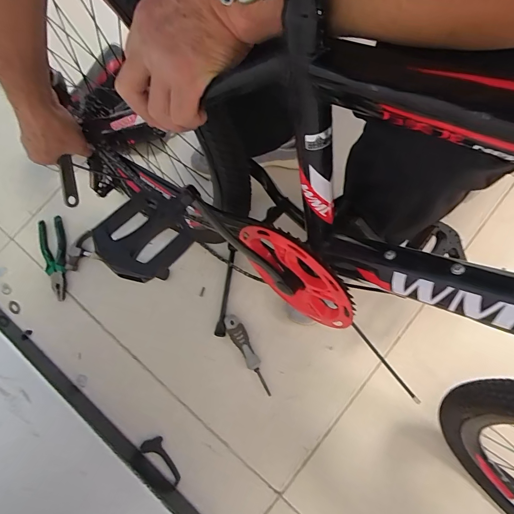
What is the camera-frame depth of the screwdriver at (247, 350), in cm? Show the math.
Edge pixels: (224, 319), (271, 394)
Real size parallel to the image plane ≈ 17.3 cm
Size in the image = sqrt((271 - 224)^2 + (394 - 319)^2) = 89 px
Focal length ≈ 350 px
Depth = focal length * real size / size in the image = 350 * 17.3 / 89 = 68.0 cm
